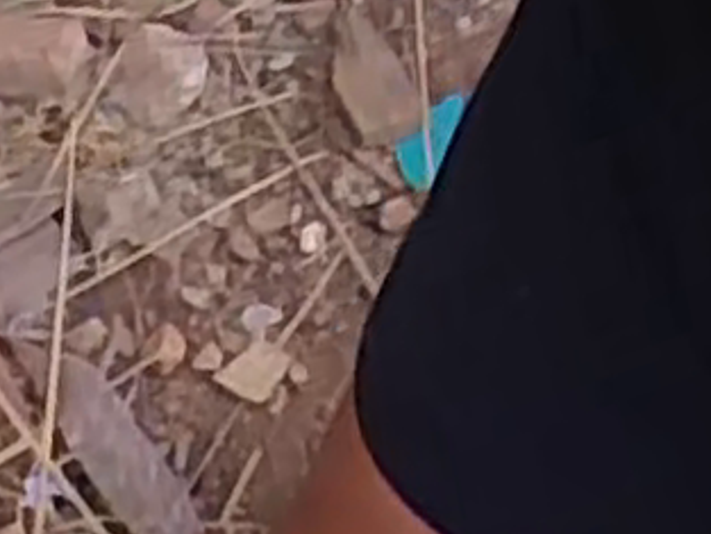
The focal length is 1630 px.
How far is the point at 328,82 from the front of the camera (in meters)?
1.006

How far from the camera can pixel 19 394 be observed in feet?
2.916

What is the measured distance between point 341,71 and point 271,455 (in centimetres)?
24.2

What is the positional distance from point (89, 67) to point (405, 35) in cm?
19.7

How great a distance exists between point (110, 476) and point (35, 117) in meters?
0.231

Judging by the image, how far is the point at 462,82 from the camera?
1025 millimetres

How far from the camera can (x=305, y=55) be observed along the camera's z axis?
1.019m

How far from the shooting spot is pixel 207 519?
0.881 metres

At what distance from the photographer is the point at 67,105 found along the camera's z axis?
974 millimetres

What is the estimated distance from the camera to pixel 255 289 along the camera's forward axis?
94.6 cm

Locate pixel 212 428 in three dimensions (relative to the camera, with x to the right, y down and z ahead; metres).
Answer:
(-0.079, 0.088, 0.901)

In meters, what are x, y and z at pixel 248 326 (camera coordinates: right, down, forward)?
(-0.061, 0.034, 0.936)

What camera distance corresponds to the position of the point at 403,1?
40.40 inches

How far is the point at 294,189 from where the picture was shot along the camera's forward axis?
3.205 feet

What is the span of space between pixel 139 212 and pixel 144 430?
125mm

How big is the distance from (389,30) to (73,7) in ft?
0.650

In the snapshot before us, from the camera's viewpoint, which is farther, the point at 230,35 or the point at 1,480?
the point at 230,35

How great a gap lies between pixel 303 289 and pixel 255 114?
0.121 metres

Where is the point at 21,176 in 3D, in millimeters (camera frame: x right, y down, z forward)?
(-197, -53, 953)
